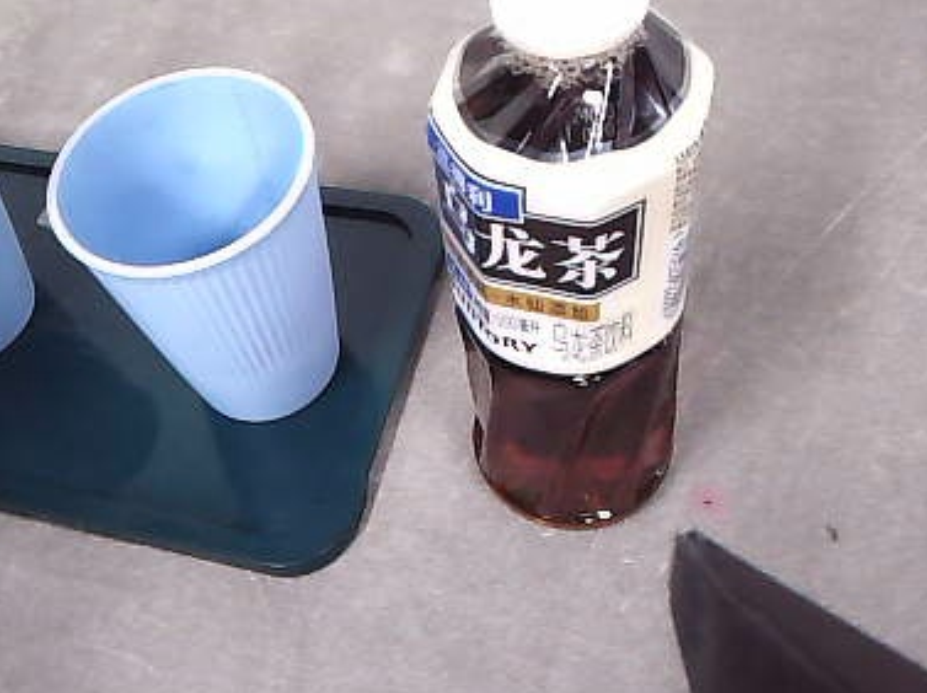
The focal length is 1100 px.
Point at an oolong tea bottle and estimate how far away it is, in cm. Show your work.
Position in the image: (574, 215)
Opposite edges: (436, 190), (688, 218)
Size in pixels = √((688 − 436)² + (218 − 190)²) = 254 px
True size ≈ 5.6 cm
Depth = focal length × true size / size in pixels = 1100 × 5.6 / 254 = 24.3 cm
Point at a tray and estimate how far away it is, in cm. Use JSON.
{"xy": [52, 448], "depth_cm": 41.0}
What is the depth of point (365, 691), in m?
0.343
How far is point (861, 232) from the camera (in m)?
0.404
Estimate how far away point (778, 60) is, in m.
0.457
